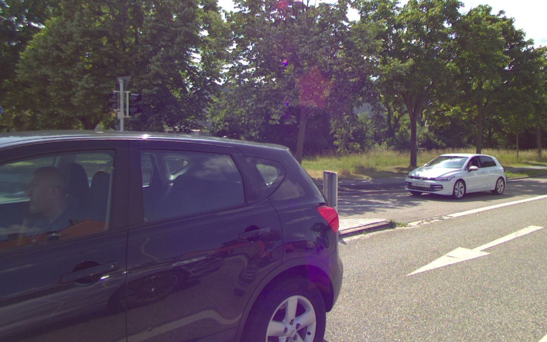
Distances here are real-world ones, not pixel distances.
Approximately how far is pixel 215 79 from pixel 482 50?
1570 centimetres

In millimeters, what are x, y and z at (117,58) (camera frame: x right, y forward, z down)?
(-9329, 23648, -6466)

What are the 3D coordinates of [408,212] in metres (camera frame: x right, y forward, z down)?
(3.25, 9.47, 0.96)

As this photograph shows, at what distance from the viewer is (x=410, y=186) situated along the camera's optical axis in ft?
43.6

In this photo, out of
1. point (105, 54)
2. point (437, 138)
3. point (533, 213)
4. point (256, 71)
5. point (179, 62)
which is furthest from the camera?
point (437, 138)

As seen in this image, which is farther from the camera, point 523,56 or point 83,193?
point 523,56

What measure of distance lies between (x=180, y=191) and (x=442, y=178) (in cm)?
1092

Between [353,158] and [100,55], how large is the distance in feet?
56.4

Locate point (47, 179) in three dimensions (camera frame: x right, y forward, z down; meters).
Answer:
(-1.12, 2.02, 0.04)

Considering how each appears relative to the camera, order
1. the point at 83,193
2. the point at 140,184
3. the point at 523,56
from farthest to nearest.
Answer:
the point at 523,56, the point at 140,184, the point at 83,193

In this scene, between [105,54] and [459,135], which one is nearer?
[105,54]

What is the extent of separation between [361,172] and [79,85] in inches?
560

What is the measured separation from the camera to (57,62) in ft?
69.5

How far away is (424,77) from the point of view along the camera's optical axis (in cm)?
2352

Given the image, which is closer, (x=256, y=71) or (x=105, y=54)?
(x=256, y=71)

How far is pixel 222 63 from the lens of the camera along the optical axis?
18.6 meters

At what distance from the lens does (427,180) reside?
12642 mm

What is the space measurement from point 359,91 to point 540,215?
11284mm

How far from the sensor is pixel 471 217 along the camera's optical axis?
345 inches

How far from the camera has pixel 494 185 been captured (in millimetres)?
13531

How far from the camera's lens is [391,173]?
20376 millimetres

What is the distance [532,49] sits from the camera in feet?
97.4

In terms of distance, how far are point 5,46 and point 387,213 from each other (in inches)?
1312
